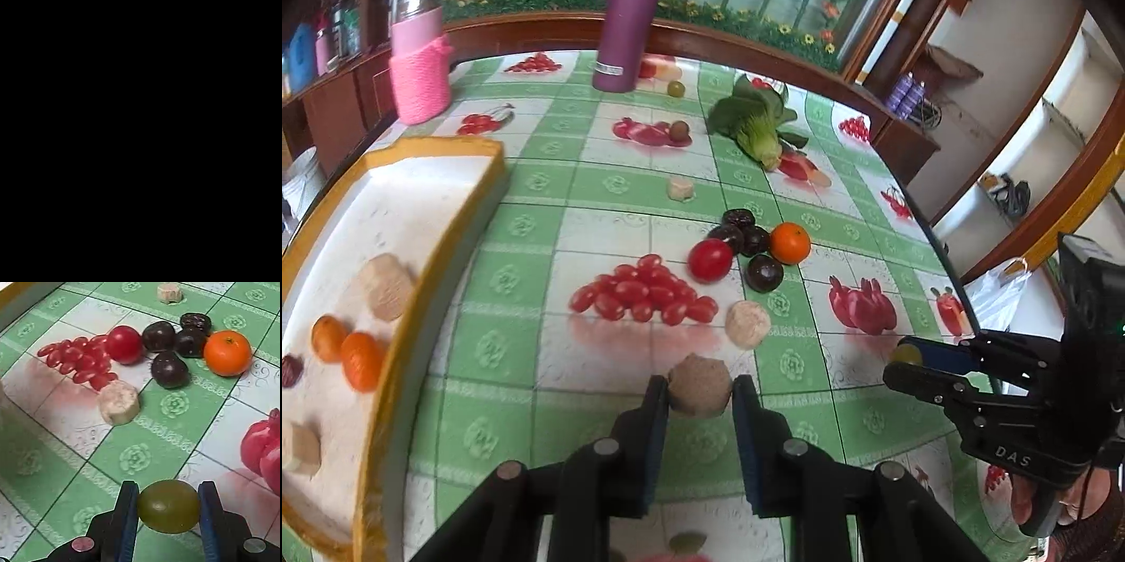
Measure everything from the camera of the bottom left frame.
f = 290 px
Could you tell me the width of the red tomato @ (124, 344)? Roughly is fine.
1 inch
Next: the red tomato @ (124, 344) or the green grape @ (168, 506), which is closer to the camera?
The green grape
